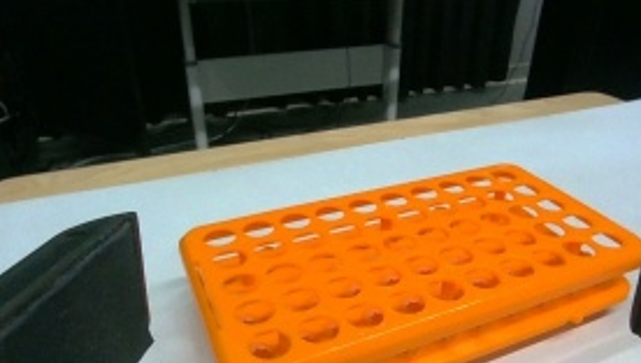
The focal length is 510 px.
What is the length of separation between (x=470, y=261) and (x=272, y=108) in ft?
7.193

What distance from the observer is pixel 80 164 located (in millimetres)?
1909

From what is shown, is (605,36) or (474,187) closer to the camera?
(474,187)

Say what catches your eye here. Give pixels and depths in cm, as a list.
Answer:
- orange rack [407, 285]: 25.1 cm

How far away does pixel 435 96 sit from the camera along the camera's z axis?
2.631m

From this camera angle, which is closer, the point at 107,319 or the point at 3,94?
the point at 107,319

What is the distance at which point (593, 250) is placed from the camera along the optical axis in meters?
0.274

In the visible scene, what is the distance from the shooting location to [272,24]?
6.865 feet

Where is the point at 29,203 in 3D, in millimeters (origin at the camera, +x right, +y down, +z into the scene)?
(-235, 18, 416)

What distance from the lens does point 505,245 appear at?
281mm

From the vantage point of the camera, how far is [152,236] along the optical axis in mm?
374

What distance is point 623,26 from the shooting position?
1.320 meters

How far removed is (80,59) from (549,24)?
1.504 metres

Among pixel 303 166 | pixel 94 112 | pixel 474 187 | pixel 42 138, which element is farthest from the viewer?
pixel 42 138

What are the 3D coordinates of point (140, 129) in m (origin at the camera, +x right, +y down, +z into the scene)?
(-0.595, -0.171, 1.715)

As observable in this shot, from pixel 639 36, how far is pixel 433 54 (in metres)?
1.318

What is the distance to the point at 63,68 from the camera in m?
1.763

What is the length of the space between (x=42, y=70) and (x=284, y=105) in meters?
1.005
